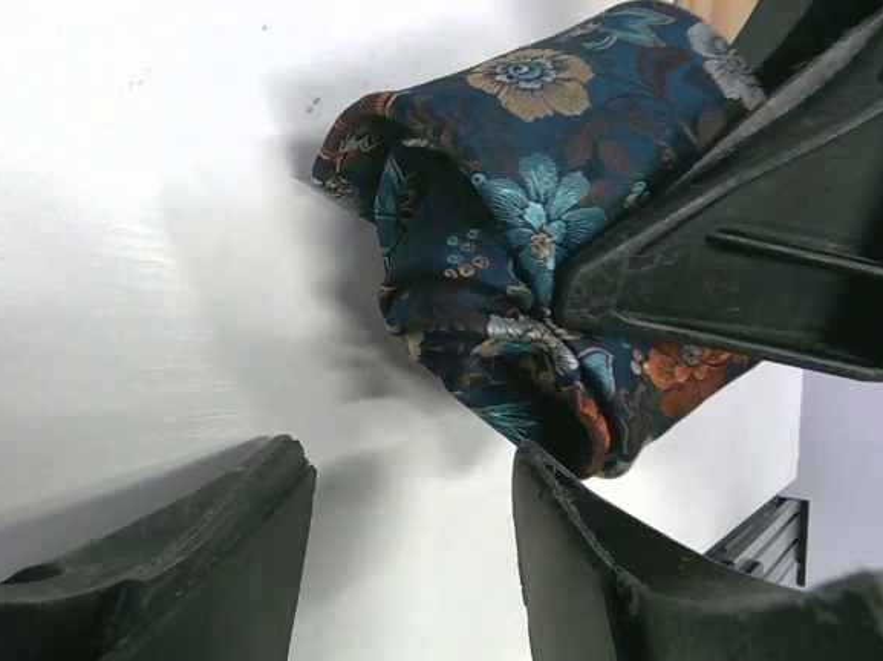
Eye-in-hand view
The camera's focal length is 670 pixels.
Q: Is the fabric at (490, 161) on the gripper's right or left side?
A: To line up with the fabric at (490, 161), the gripper must shift right.
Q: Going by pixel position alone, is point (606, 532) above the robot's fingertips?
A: No.
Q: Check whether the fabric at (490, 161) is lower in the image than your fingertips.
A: No.
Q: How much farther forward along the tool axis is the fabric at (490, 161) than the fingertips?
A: Moving straight along its axis, the tool tip reaches the level of the fabric at (490, 161) after 2.5 cm.
